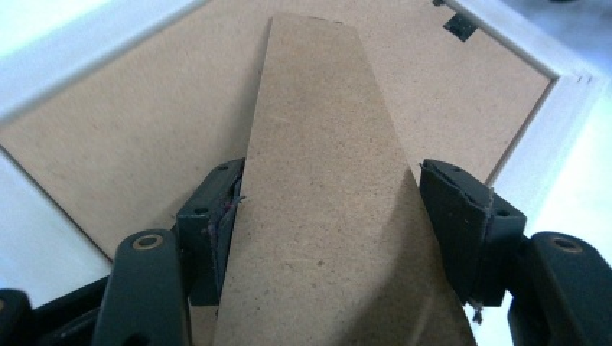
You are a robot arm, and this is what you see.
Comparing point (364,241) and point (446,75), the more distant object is point (446,75).
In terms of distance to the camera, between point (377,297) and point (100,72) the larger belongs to point (100,72).
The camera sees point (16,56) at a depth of 141 mm.
